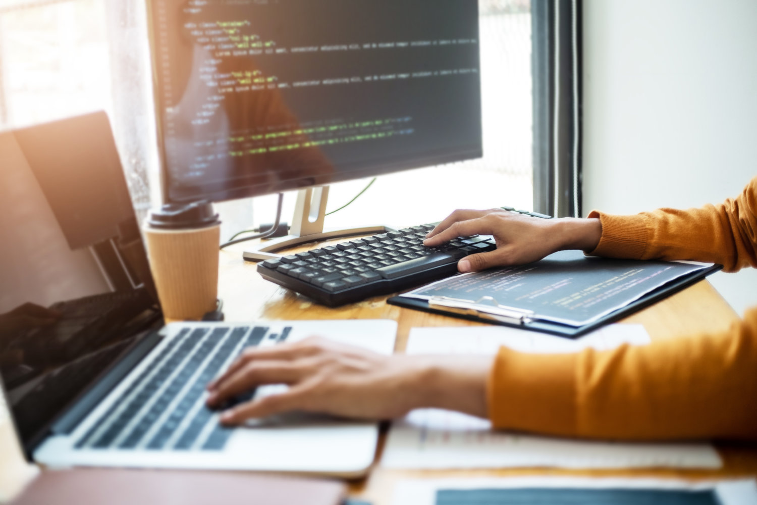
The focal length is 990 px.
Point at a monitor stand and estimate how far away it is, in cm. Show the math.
Pixel: (307, 227)
Endpoints: (242, 254), (393, 229)
Apparent span = √((393 − 242)² + (254 − 229)²) = 153 px
Physical span ≈ 20.8 cm
Distance = focal length × physical span / apparent span = 990 × 20.8 / 153 = 134.6 cm
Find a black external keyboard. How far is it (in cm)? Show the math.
Pixel: (373, 263)
Endpoints: (264, 277), (550, 218)
Apparent span = √((550 − 264)² + (277 − 218)²) = 292 px
Physical span ≈ 32.6 cm
Distance = focal length × physical span / apparent span = 990 × 32.6 / 292 = 110.5 cm
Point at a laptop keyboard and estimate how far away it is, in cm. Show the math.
Pixel: (175, 394)
Endpoints: (76, 447), (290, 327)
Apparent span = √((290 − 76)² + (447 − 327)²) = 245 px
Physical span ≈ 20.2 cm
Distance = focal length × physical span / apparent span = 990 × 20.2 / 245 = 81.6 cm
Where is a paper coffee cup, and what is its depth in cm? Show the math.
Pixel: (184, 258)
Endpoints: (181, 207), (187, 318)
Apparent span = √((187 − 181)² + (318 − 207)²) = 111 px
Physical span ≈ 11.7 cm
Distance = focal length × physical span / apparent span = 990 × 11.7 / 111 = 104.4 cm
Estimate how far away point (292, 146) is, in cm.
118.0
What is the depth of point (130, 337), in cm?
92.1
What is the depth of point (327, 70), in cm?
120.5
